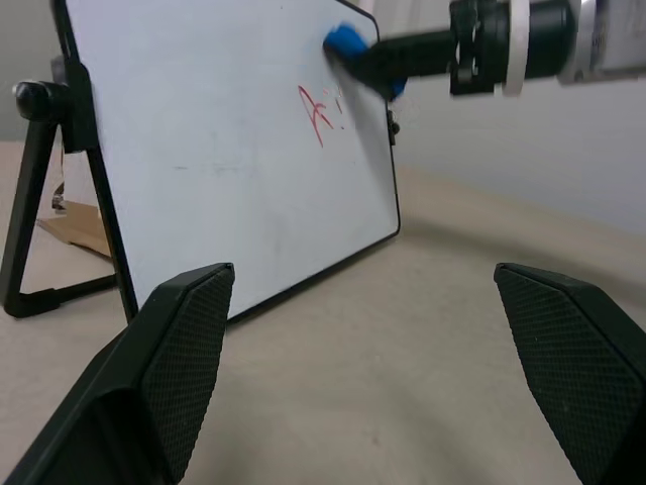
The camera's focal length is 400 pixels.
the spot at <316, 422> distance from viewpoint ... 7 inches
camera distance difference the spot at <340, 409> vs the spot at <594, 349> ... 4 inches
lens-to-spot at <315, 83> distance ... 11 inches
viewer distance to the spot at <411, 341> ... 9 inches
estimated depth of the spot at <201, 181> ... 8 inches
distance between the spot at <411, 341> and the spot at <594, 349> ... 7 inches
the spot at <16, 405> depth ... 6 inches
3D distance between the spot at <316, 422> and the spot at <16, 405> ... 5 inches
